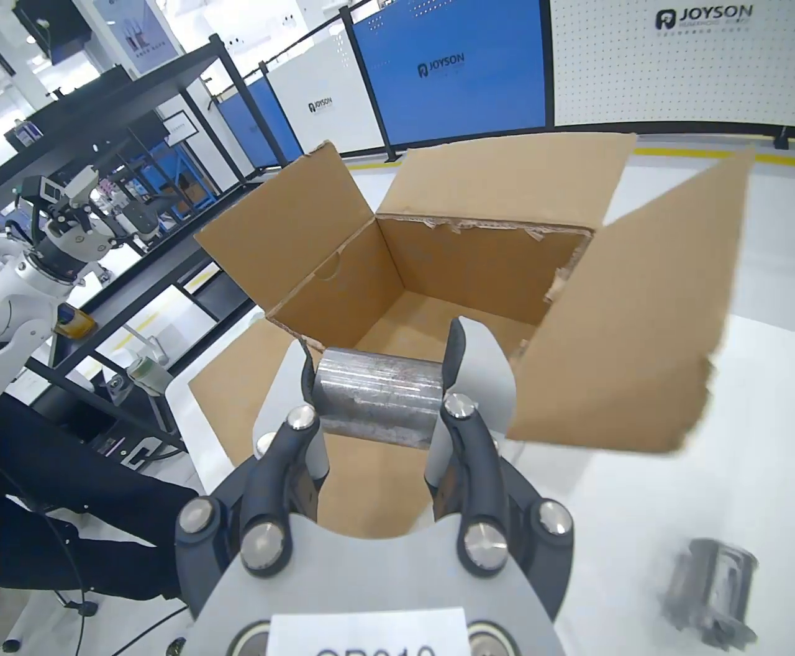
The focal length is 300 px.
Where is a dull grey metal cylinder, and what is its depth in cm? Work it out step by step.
Location: (376, 398)
Endpoints: (368, 439), (383, 354)
Size in pixels = sqrt((383 - 368)^2 + (439 - 354)^2) = 86 px
Actual size: about 3.3 cm
Depth = focal length * actual size / size in pixels = 300 * 3.3 / 86 = 11.5 cm
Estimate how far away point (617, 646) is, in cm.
20.6
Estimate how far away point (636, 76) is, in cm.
142.5
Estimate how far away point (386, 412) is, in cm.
11.1
